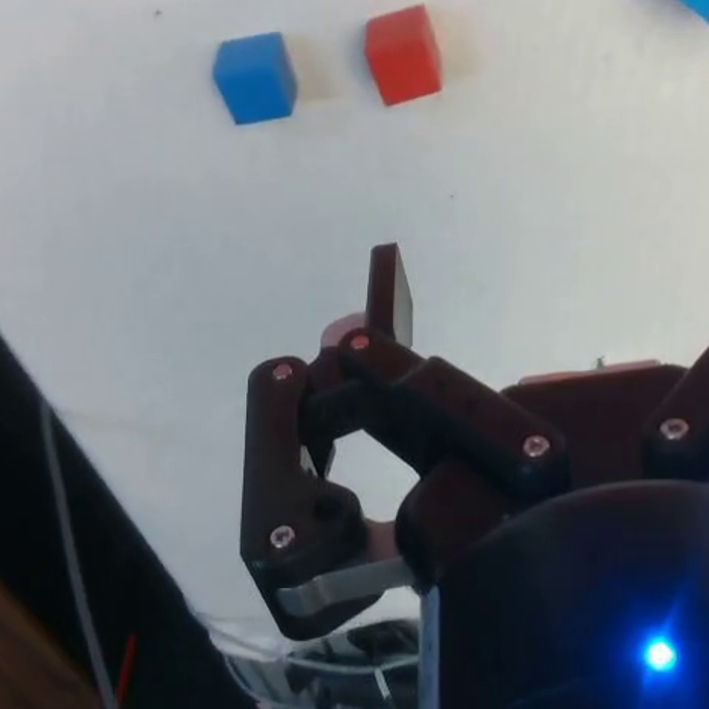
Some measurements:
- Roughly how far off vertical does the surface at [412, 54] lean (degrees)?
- 88°
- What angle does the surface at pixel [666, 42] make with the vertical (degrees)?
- 90°
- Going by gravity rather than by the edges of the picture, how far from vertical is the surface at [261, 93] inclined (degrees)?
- 85°
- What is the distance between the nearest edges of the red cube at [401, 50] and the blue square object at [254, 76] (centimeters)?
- 3.9 centimeters
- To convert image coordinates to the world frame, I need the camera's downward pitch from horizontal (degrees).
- 44°
